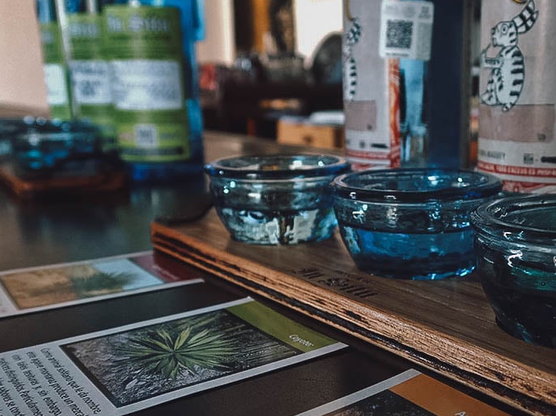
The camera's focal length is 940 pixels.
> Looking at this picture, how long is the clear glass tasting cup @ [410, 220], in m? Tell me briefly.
Around 0.070 m, longest side.
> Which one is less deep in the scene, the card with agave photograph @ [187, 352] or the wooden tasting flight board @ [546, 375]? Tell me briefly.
Pretty sure it's the wooden tasting flight board.
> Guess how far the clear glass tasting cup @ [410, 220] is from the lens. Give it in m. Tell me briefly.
The depth is 0.387 m.
